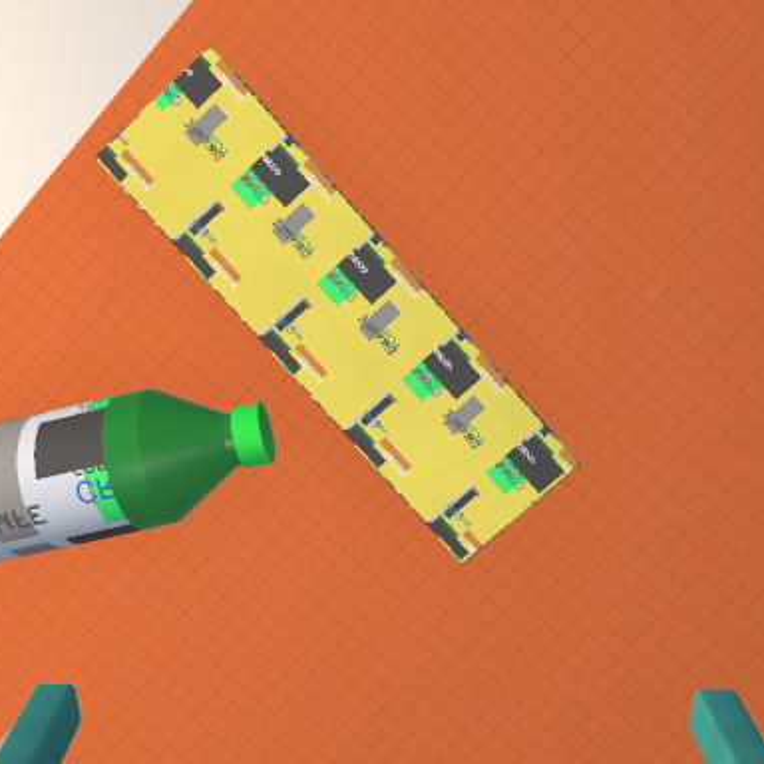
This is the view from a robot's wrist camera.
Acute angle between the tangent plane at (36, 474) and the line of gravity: 76°
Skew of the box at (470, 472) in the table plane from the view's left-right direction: 48°
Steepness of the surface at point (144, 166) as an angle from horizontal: 0°
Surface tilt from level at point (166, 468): 32°
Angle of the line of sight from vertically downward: 6°
